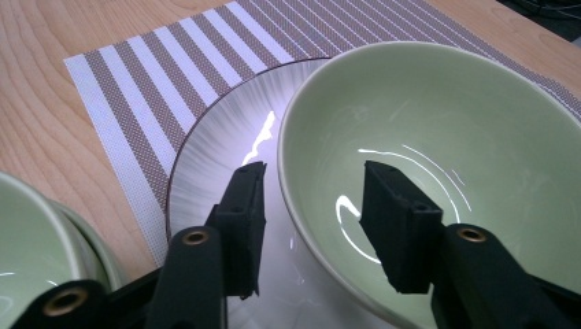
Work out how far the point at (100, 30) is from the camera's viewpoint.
249 millimetres
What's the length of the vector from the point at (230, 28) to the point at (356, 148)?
163 millimetres
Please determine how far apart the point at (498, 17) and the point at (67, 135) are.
368 millimetres
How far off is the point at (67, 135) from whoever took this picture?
195 millimetres
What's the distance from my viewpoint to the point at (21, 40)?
240 millimetres
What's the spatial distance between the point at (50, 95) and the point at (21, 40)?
74 millimetres
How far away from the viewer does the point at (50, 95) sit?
212 millimetres
